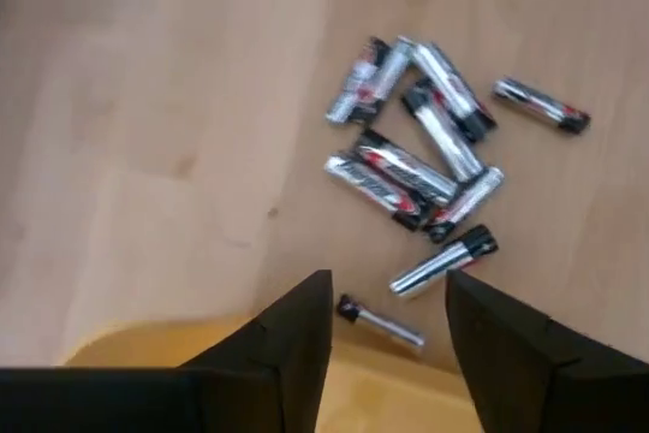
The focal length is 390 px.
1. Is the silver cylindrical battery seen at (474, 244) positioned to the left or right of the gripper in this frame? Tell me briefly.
Right, no doubt.
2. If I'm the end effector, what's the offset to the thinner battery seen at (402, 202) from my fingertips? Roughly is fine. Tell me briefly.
0.01 m right, 0.00 m up and 0.07 m forward in the gripper frame.
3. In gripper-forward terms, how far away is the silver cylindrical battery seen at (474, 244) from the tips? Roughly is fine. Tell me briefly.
0.06 m from the fingertips.
